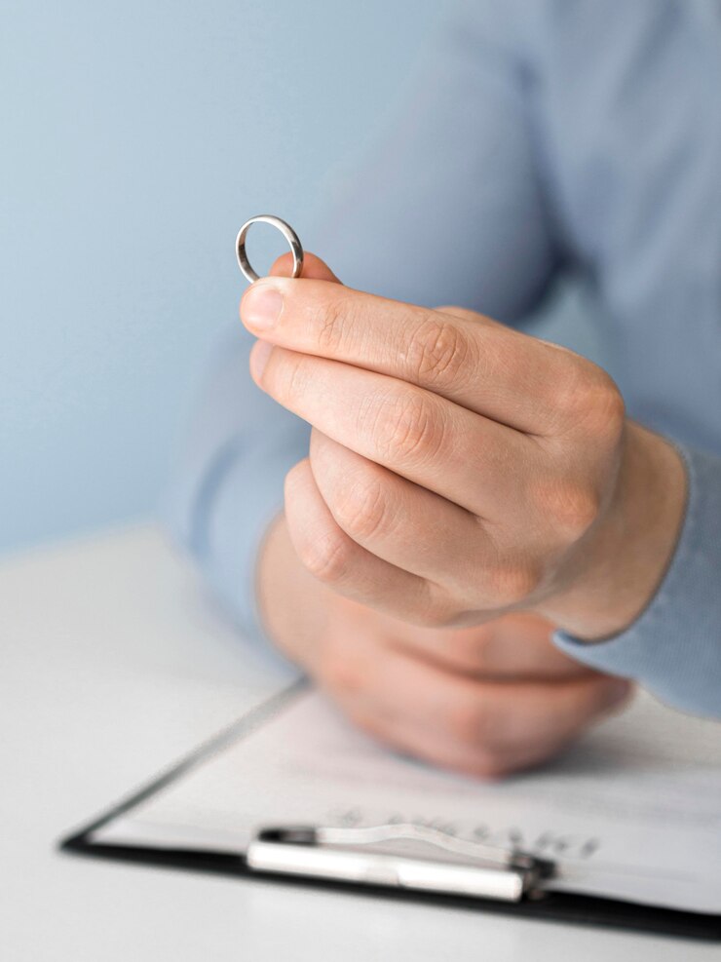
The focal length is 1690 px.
How wide is the silver wedding ring, so I know how far to open the claw?
Options: 0.033 metres | 0.082 metres | 0.021 metres | 0.052 metres

0.021 metres

Give me a length estimate for the metal clipboard clip located at (400, 862).
Options: 0.112 metres | 0.080 metres | 0.057 metres | 0.040 metres

0.112 metres

Which sits in front relative to the camera, the metal clipboard clip located at (400, 862) or the silver wedding ring?
Options: the silver wedding ring | the metal clipboard clip

the silver wedding ring

